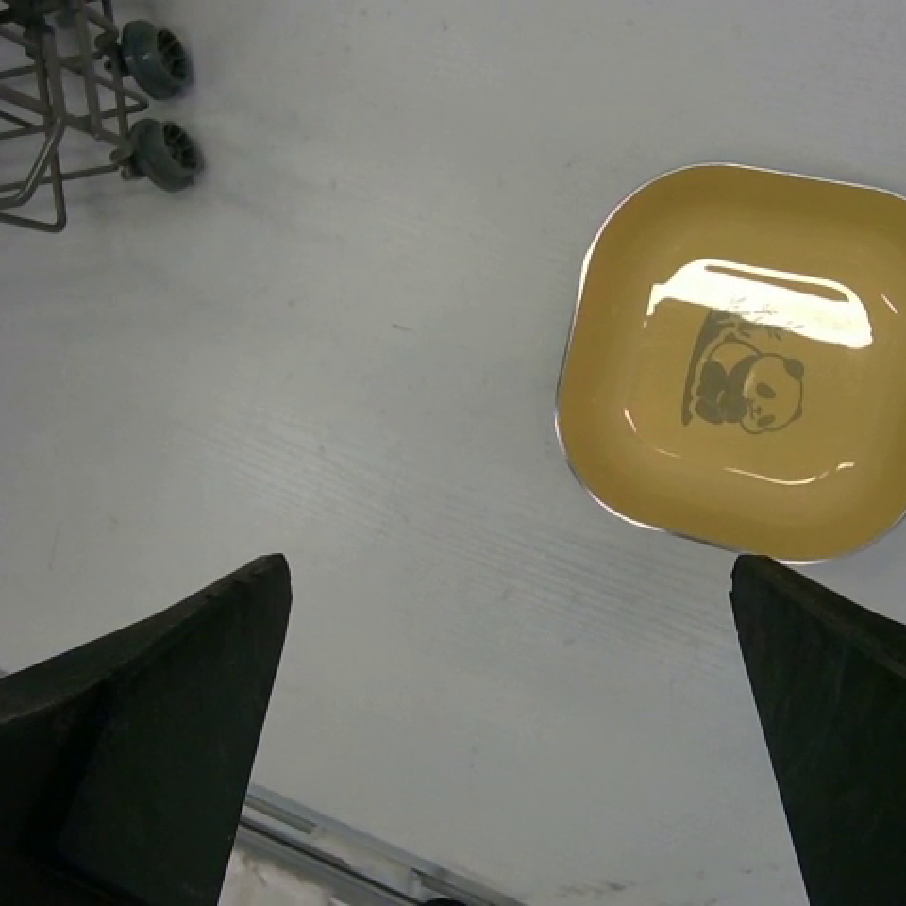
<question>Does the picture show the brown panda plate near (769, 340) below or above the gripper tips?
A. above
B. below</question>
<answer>A.</answer>
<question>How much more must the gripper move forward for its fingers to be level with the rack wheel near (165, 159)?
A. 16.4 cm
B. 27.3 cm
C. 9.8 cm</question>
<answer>B.</answer>
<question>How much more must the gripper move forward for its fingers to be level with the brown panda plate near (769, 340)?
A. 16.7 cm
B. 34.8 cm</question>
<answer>A.</answer>
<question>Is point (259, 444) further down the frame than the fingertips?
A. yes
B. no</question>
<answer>B.</answer>
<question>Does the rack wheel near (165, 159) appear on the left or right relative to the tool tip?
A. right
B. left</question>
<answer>B.</answer>
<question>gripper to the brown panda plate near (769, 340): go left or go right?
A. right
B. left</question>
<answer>A.</answer>
